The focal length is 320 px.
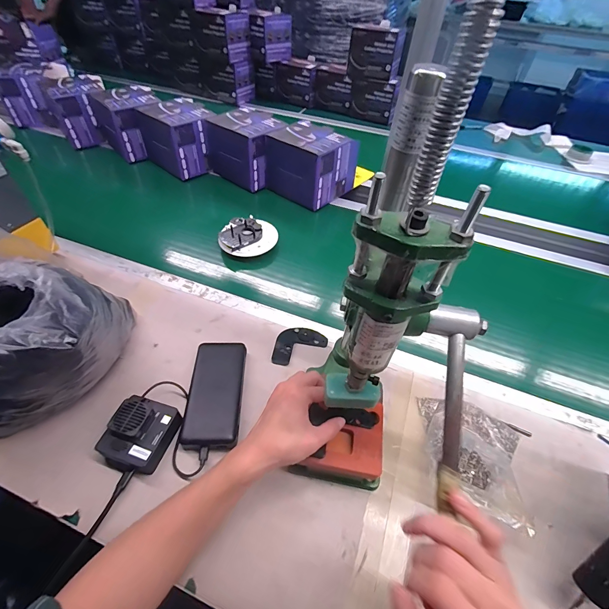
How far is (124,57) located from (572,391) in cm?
208.3

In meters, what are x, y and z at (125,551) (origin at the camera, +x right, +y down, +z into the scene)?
(-0.170, 0.235, 0.308)

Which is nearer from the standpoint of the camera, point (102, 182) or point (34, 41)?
point (102, 182)

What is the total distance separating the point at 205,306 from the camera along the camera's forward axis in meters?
0.592

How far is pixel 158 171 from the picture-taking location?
0.959m

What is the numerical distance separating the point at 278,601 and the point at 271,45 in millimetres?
1586

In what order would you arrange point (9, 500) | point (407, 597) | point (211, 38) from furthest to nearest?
point (211, 38)
point (9, 500)
point (407, 597)

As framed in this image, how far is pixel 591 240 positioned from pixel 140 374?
1.109 metres

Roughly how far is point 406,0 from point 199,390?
2224 millimetres

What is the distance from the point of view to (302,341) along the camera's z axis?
548 mm

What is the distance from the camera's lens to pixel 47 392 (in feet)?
1.277

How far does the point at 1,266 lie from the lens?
0.371 meters

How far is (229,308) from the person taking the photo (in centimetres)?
58.8

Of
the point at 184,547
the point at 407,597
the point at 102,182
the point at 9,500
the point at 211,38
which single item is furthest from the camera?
the point at 211,38

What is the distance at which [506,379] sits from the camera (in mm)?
535

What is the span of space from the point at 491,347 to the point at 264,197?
66.3 centimetres

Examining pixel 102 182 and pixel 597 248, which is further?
pixel 102 182

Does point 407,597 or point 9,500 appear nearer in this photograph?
point 407,597

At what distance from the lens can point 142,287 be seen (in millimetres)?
615

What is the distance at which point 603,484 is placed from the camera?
42.5cm

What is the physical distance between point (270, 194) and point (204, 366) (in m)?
0.579

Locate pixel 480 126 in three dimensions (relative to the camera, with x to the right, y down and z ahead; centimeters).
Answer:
(71.5, -72.5, 131.8)

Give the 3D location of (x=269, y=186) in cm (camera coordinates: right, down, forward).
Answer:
(-9.5, -32.1, 88.5)
